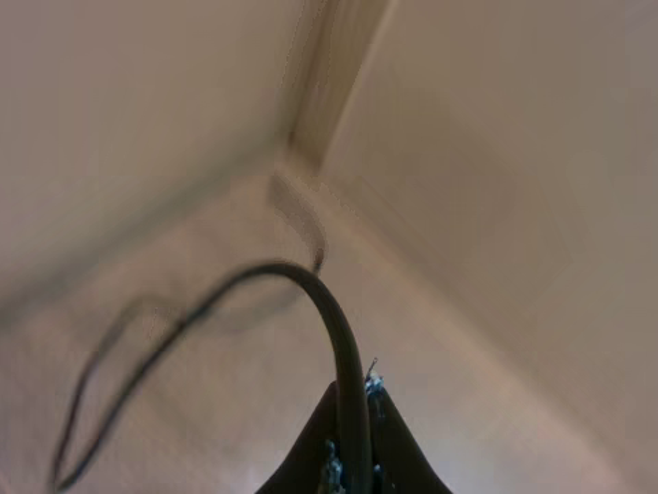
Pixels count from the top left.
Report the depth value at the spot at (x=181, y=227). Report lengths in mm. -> 445 mm.
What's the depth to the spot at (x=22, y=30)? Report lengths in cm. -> 24.2 cm.
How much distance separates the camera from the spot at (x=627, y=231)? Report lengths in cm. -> 30.1 cm.
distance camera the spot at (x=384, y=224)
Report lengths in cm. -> 48.6 cm.
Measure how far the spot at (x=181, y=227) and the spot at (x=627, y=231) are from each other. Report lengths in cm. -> 38.3 cm.
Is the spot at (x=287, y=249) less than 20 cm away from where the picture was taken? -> No.
